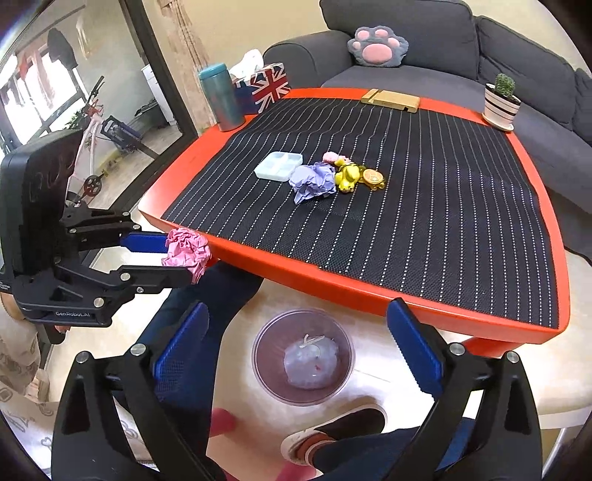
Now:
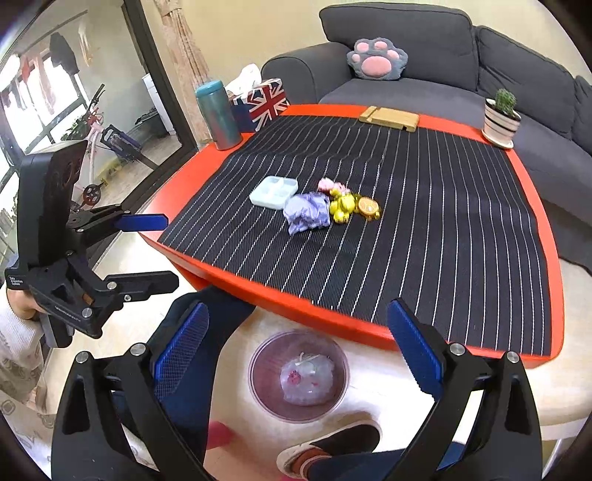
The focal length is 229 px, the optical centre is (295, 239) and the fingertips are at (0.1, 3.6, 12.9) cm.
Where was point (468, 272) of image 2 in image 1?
[474, 242]
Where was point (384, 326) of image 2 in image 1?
[393, 290]
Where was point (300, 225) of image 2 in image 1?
[306, 194]
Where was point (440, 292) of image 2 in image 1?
[447, 260]
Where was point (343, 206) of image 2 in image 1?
[349, 175]
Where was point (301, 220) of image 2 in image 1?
[307, 187]
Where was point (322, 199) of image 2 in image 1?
[327, 168]
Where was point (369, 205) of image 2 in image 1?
[373, 176]
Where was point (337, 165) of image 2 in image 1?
[341, 140]
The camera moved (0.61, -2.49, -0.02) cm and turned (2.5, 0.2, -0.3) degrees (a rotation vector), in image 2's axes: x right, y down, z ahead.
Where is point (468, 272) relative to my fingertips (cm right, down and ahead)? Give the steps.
In image 1: (474, 242)
Lens distortion: too large to triangulate
Depth: about 19.7 cm
Right of the camera: about 19.0 cm
Down from the camera: about 3.6 cm
Offset = (right, down, depth) - fingertips = (19.0, 3.6, 19.7) - (0.1, 3.6, 12.9) = (18.9, 0.0, 6.8) cm
Would the fingertips close on that exact spot? no
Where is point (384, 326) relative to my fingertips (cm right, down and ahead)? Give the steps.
In image 1: (393, 290)
Lens distortion: too large to triangulate
Depth: about 18.8 cm
Right of the camera: about 8.1 cm
Down from the camera: about 7.9 cm
Offset = (right, down, depth) - fingertips = (8.1, 7.9, 18.8) - (0.1, 3.6, 12.9) = (8.0, 4.3, 5.9) cm
Would the fingertips close on that exact spot? no
